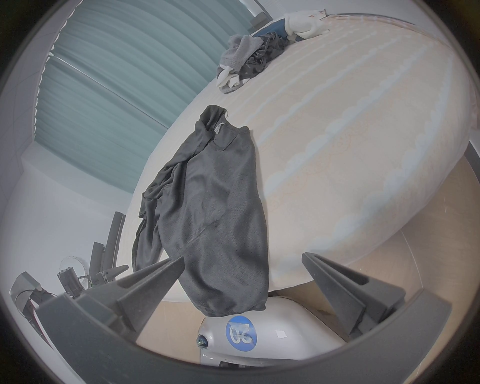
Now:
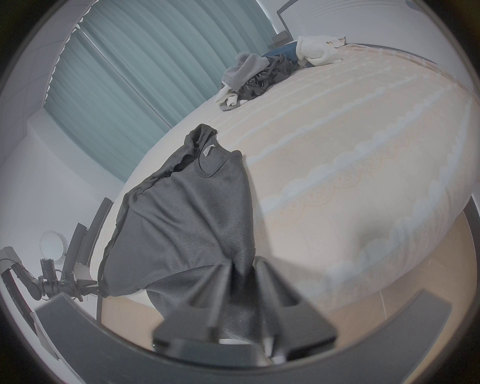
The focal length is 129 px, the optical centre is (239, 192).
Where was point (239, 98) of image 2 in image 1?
[241, 78]
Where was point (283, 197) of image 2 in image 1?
[326, 135]
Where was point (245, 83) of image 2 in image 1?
[245, 62]
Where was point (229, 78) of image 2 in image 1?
[229, 59]
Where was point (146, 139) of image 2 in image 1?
[146, 146]
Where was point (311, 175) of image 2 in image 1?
[343, 116]
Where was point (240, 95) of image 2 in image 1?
[241, 75]
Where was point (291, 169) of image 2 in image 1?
[324, 115]
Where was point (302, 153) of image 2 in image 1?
[327, 103]
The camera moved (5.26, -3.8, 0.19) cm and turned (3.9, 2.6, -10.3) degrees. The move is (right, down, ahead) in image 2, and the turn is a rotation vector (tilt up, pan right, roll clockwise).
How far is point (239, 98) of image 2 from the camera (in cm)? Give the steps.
In image 1: (241, 78)
Lens distortion: too large to triangulate
Depth by eye ≈ 35.2 cm
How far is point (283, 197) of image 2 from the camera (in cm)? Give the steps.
In image 1: (326, 135)
Lens distortion: too large to triangulate
Depth by eye ≈ 11.7 cm
